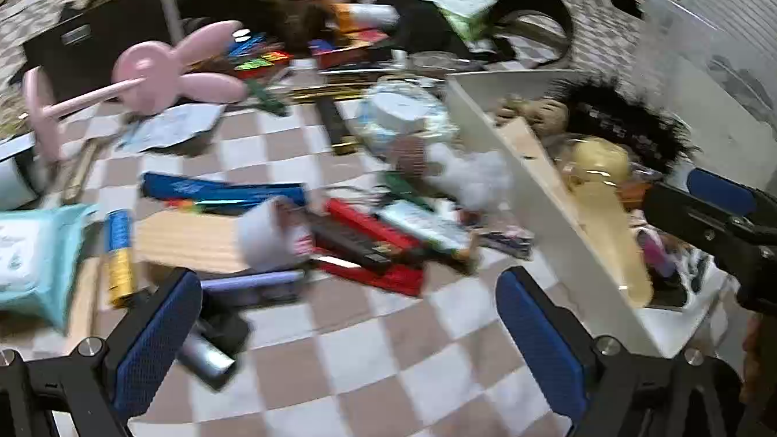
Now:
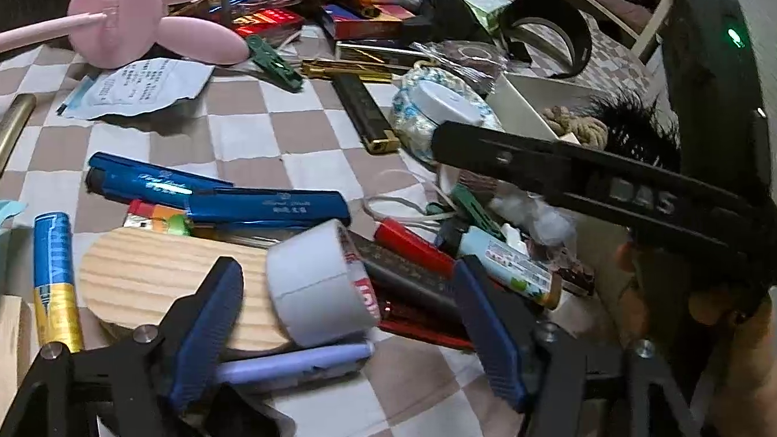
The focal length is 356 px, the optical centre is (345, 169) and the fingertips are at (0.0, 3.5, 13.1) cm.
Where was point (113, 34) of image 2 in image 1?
[148, 91]
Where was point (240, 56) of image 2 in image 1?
[241, 95]
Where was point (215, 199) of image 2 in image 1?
[217, 193]
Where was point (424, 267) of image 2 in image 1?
[357, 230]
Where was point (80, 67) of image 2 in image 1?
[129, 116]
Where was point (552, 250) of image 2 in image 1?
[482, 216]
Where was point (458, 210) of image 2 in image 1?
[391, 189]
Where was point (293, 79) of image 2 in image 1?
[281, 107]
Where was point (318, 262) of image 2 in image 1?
[258, 219]
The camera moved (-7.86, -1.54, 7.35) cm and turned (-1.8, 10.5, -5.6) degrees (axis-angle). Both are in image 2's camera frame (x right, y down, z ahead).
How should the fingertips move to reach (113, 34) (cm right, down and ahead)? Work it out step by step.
Same point in image 1: (148, 91)
Lens distortion: too large to triangulate
Depth by eye: about 18.8 cm
Right of the camera: about -15.6 cm
Down from the camera: about -9.0 cm
From the fingertips = (right, down, depth) - fingertips = (-15.6, -9.0, 18.8) - (0.0, 3.5, 13.1) = (-15.6, -12.5, 5.7) cm
If I closed now, would that point be between the fingertips? no
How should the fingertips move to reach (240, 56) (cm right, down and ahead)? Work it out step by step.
Same point in image 1: (241, 95)
Lens distortion: small
Without the rotation = (241, 95) rotated by (1.8, -10.5, 5.6) degrees = (173, 63)
Parallax in x = 173 - 240 = -67 px
Pixels from centre = 173 - 345 = -172 px
Depth = (focal length * move right - pixels from centre * move ahead) / parallax = (356 * (-7.86) - (-172) * 7.35) / (-67) = (-2798.16 - (-1264.2)) / (-67) = -1533.96 / (-67) = 22.9 cm
Right of the camera: about -7.3 cm
Down from the camera: about -7.8 cm
From the fingertips = (right, down, depth) - fingertips = (-7.3, -7.8, 22.9) - (0.0, 3.5, 13.1) = (-7.3, -11.3, 9.8) cm
If I closed now, would that point be between the fingertips? no
